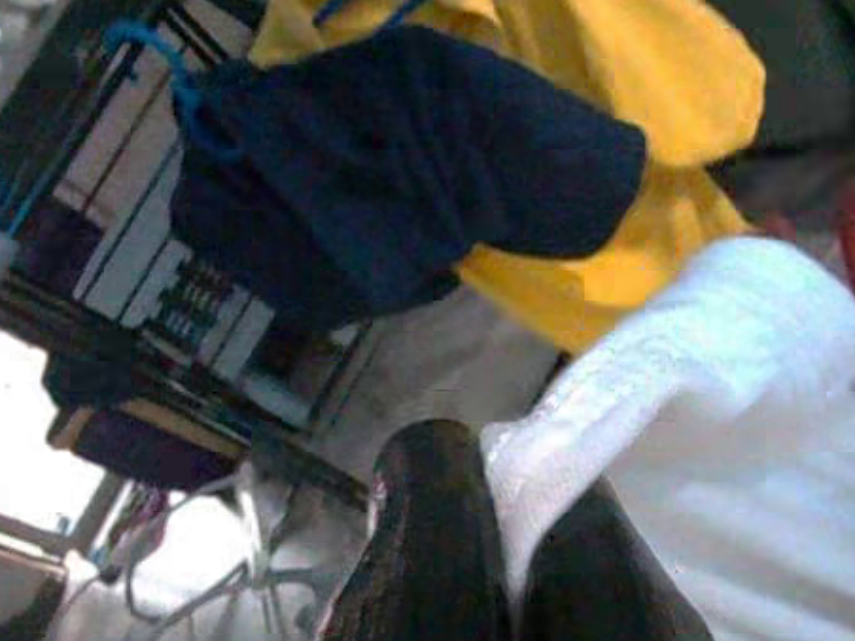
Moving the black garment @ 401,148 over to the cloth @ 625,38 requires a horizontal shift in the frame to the right.
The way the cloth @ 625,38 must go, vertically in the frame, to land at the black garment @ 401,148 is down.
